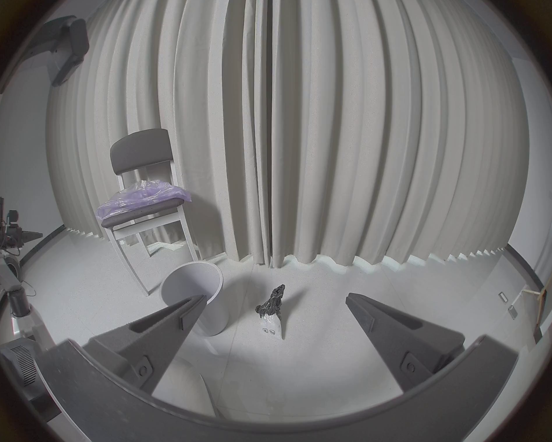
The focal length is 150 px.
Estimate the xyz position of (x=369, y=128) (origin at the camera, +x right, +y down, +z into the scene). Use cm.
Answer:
(38.2, -37.6, 49.5)

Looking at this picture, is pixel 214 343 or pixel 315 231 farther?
pixel 315 231

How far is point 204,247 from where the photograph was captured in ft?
2.710

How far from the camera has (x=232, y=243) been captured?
2.614 ft

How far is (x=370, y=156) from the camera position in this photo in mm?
536

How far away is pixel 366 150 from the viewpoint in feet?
1.771

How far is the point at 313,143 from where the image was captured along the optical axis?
0.560 metres

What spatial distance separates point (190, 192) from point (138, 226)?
28.5 cm

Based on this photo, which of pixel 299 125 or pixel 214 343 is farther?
pixel 299 125

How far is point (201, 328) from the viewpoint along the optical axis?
0.431 meters

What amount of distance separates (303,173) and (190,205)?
22.54 inches

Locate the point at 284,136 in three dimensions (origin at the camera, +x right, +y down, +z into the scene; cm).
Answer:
(3.5, -32.7, 54.1)

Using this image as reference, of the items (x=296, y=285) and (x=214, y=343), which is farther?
(x=296, y=285)

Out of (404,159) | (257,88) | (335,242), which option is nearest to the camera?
(257,88)

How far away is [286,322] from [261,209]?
0.493 meters

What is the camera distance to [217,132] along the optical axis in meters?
0.556

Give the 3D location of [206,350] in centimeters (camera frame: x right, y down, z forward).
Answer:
(-25.4, 47.5, 41.3)

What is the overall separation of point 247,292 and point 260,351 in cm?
29.0

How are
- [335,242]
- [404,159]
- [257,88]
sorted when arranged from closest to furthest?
[257,88], [404,159], [335,242]

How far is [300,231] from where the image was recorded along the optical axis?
0.783 metres

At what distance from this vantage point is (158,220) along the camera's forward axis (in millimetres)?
535

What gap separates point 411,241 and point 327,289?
58.1 cm

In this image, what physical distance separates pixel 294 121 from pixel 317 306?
2.694ft
